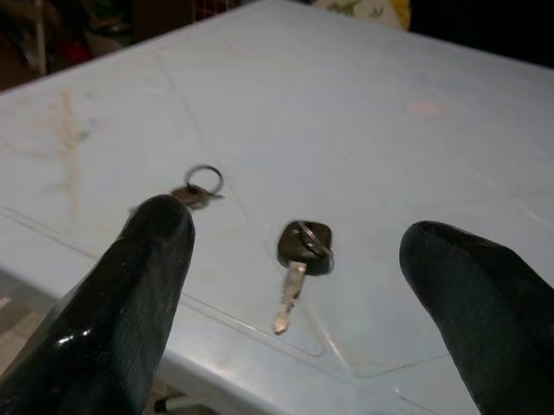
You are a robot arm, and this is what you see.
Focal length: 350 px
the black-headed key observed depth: 223 millimetres
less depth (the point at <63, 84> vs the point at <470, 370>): the point at <470, 370>
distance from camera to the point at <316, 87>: 451 millimetres
